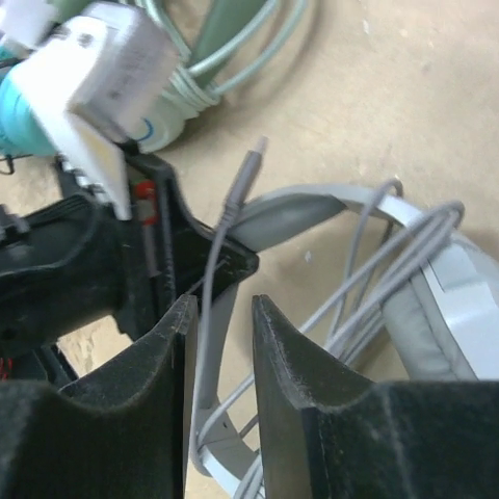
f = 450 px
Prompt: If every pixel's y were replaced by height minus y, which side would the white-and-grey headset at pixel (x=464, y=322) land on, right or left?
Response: right

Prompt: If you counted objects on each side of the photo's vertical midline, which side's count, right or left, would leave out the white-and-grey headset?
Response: left

